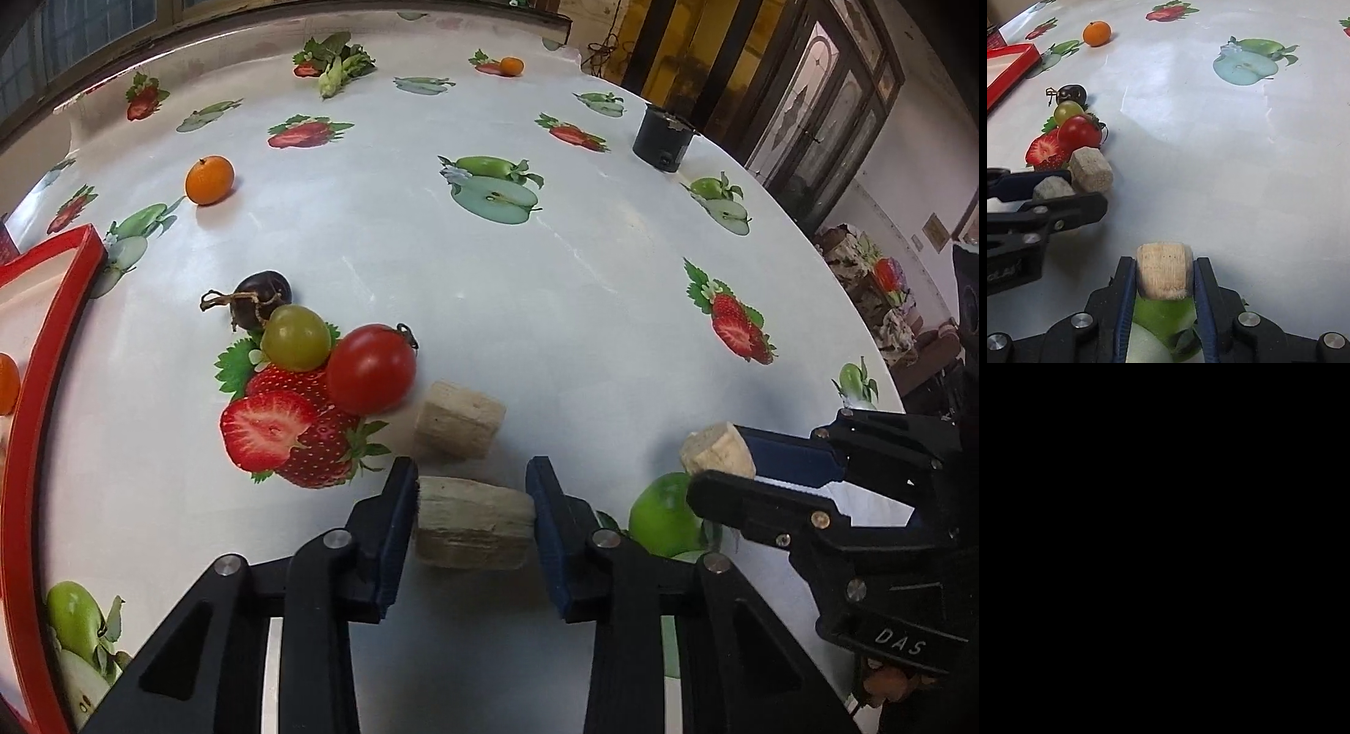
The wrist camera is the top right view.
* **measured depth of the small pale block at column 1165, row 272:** 11.1 centimeters.
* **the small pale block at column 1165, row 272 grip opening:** 2.2 centimeters.
